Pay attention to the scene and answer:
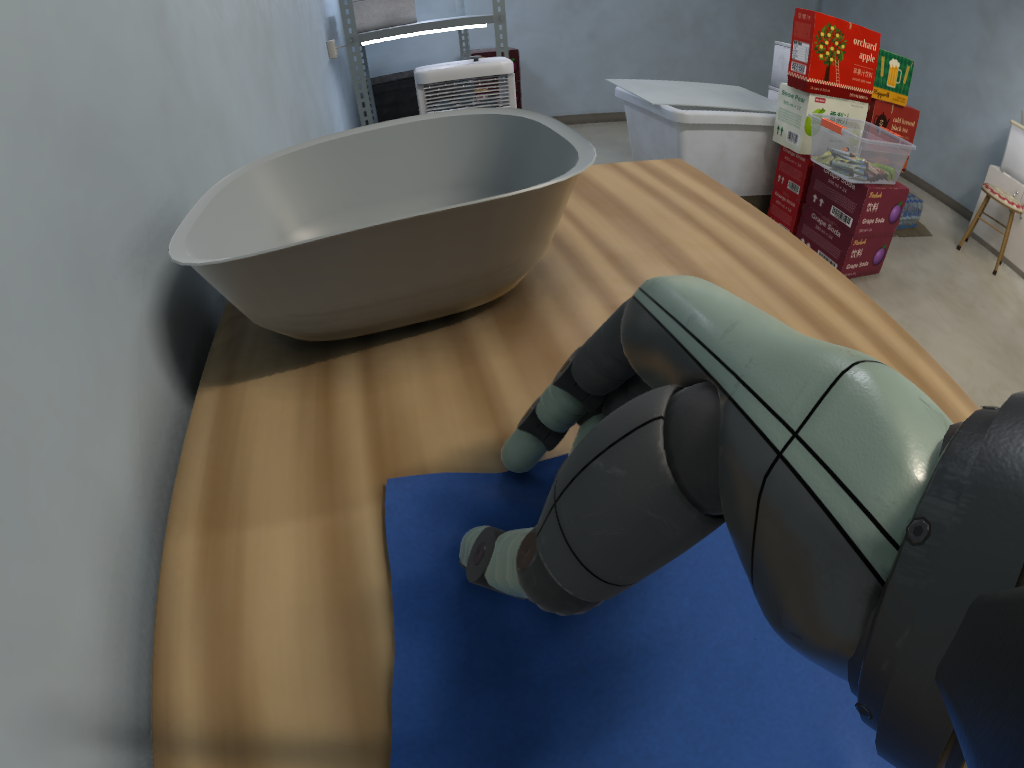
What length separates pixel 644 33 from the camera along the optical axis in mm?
2832

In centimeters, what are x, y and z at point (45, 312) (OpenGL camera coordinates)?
(-23.5, 3.6, -15.5)

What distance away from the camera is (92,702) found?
4.63 inches

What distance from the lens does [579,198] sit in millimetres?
459

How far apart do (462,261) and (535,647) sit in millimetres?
205

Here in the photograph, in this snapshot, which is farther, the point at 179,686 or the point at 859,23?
the point at 859,23

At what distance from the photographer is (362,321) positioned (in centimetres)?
28.8

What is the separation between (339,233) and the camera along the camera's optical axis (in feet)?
0.712

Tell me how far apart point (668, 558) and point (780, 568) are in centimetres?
3.7

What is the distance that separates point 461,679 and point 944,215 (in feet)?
13.014

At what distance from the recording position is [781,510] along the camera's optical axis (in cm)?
6.3

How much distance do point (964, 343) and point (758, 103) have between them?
1405 millimetres

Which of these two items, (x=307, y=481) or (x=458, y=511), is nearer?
(x=458, y=511)

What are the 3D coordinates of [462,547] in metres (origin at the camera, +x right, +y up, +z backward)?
(-0.020, -0.065, -0.181)

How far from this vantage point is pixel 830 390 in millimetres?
65

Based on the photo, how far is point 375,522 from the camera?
0.217 m

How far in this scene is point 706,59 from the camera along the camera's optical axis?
120.04 inches

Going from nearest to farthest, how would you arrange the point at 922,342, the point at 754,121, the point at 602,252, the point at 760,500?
the point at 760,500, the point at 602,252, the point at 922,342, the point at 754,121

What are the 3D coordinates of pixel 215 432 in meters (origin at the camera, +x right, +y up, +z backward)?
(-0.190, -0.031, -0.263)

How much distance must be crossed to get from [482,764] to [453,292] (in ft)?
0.820

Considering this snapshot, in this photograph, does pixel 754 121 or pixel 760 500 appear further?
pixel 754 121

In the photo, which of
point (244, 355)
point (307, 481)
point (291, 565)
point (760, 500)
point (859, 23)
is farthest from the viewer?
point (859, 23)

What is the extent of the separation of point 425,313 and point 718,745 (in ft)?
0.933
